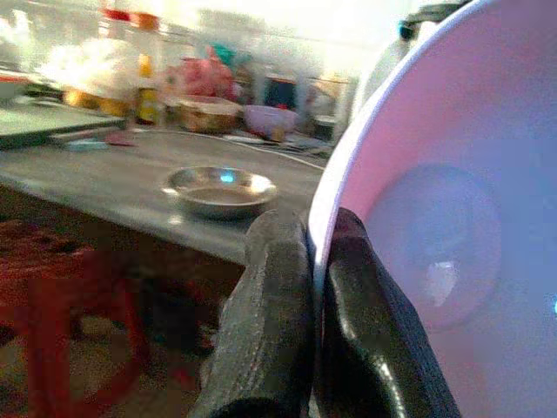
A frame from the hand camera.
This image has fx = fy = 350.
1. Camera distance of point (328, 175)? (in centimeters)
8.0 cm from the camera.
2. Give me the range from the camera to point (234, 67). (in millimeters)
Point (234, 67) sits about 960 mm away.
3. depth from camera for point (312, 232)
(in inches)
I'd estimate 3.1 in.
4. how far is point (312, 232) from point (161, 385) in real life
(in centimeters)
About 106.6 cm, straight-line.
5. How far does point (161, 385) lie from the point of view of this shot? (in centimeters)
It's about 96.5 cm away.
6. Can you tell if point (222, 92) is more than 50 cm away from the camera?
Yes.
